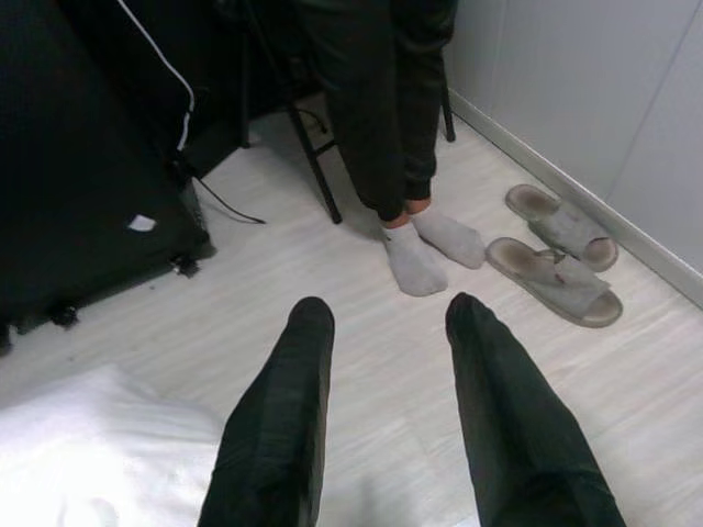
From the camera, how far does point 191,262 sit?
1.062 metres

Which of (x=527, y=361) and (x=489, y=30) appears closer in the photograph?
(x=527, y=361)

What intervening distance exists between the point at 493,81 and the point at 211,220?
0.793m

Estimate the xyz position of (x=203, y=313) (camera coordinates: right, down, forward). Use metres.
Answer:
(-0.342, 0.116, 1.004)

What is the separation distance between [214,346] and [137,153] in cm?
41.4

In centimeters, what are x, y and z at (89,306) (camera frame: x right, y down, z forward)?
(-63.2, 10.7, 105.6)

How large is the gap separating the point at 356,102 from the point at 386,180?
0.187 metres

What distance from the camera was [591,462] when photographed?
69 millimetres

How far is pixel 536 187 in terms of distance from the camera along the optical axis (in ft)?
3.565

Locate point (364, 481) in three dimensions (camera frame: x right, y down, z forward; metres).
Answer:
(0.013, 0.373, 0.759)

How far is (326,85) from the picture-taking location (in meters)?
0.666

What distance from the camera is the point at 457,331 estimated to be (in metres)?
0.095

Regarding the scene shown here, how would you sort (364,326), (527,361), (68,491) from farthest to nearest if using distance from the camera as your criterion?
1. (364,326)
2. (68,491)
3. (527,361)

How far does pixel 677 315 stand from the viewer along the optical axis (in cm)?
86.2

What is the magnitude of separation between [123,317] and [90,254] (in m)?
0.175

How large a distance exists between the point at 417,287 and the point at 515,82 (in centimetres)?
52.5

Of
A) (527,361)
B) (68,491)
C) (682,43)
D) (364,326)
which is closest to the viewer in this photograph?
(527,361)

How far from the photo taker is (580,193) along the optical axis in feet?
3.287

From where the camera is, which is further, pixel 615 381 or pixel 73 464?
pixel 615 381

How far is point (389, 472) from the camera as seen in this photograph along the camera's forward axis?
2.501ft

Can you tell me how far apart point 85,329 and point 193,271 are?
0.272 meters

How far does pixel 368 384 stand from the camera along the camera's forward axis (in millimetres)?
861
